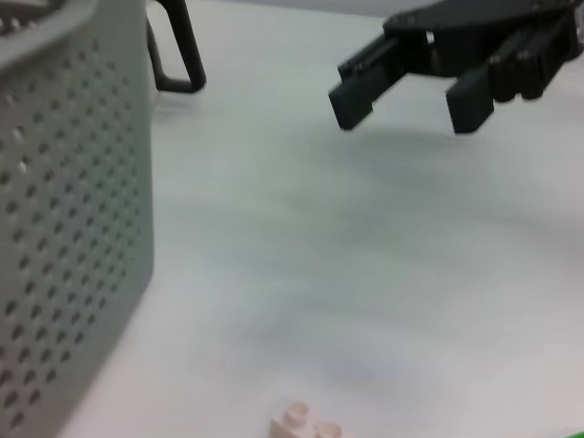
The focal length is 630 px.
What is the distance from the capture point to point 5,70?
6.79 inches

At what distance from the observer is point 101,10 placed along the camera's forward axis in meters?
0.22

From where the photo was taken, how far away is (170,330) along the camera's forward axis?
30.4 centimetres

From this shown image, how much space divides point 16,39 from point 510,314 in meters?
0.26

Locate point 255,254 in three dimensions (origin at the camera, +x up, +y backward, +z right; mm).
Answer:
(-20, -356, -21)

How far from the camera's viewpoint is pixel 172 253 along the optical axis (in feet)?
1.16

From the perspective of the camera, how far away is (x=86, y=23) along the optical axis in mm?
195

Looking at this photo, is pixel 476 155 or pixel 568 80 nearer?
pixel 476 155

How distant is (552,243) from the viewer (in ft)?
1.25

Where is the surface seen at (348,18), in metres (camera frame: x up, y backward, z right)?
(0.236, -0.749, 0.066)

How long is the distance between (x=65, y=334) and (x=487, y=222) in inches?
10.35

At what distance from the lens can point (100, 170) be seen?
239 millimetres

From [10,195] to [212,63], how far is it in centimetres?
44.7

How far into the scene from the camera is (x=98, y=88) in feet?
0.75

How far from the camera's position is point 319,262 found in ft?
1.16

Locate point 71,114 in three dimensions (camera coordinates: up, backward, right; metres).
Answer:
(0.035, -0.211, -0.074)

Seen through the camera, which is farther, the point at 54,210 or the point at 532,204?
the point at 532,204

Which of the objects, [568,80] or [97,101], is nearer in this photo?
[97,101]

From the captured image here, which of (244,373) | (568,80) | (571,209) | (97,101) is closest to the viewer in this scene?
(97,101)

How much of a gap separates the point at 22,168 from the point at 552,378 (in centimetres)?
23.8

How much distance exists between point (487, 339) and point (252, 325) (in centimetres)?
11.2

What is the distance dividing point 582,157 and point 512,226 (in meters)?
0.12

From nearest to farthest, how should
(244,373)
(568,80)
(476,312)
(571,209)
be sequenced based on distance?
(244,373), (476,312), (571,209), (568,80)
